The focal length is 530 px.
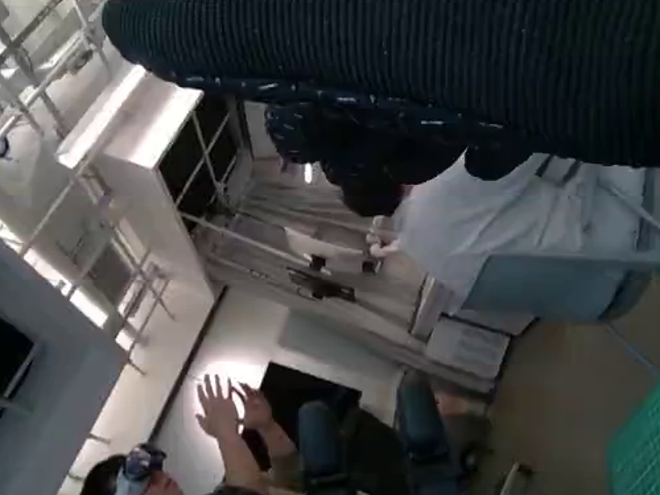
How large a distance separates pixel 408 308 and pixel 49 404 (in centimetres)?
258.1

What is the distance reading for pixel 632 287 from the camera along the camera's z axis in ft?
4.28

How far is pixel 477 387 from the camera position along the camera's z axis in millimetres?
3951

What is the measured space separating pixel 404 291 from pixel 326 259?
107.3 cm

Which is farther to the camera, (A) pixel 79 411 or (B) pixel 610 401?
(A) pixel 79 411

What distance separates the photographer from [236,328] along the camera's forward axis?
4.46 metres

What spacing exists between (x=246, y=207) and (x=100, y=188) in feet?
6.11

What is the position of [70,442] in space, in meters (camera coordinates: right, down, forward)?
(-1.534, 1.157, 3.228)

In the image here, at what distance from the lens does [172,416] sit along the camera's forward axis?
13.710 feet

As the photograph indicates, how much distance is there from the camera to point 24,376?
3.14 m

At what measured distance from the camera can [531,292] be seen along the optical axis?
135.7 centimetres

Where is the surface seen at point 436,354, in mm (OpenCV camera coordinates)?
(787, 789, 3916)

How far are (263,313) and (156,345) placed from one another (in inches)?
34.78

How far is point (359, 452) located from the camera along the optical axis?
2.65m

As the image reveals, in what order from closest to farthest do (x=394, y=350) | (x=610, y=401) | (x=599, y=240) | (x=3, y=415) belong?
(x=599, y=240), (x=610, y=401), (x=3, y=415), (x=394, y=350)

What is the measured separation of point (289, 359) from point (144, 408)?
1160 mm

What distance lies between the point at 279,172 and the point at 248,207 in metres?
0.48

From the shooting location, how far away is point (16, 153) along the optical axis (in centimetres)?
244.2

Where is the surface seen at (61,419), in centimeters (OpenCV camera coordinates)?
(-153.3, 98.0, 311.2)

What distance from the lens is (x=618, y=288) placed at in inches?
51.73

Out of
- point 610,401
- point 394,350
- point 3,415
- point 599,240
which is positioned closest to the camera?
point 599,240

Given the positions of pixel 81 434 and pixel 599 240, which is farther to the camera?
pixel 81 434
